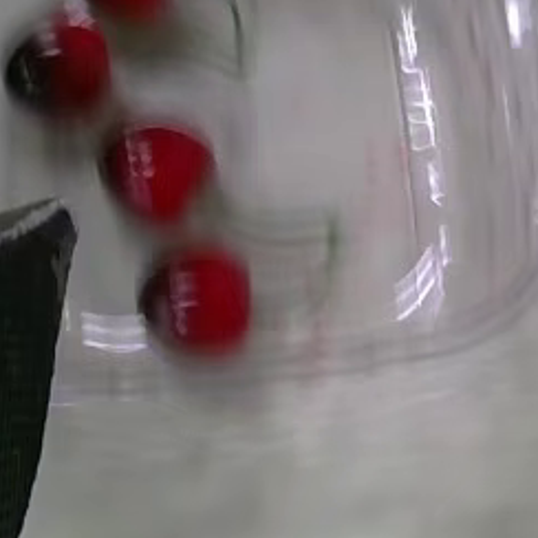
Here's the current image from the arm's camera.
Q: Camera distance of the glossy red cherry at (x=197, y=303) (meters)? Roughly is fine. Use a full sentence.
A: Relative to the camera, the glossy red cherry at (x=197, y=303) sits at a depth of 0.22 metres.
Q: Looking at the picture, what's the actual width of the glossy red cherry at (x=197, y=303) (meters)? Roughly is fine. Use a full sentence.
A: Edge to edge, the glossy red cherry at (x=197, y=303) spans 0.03 metres.
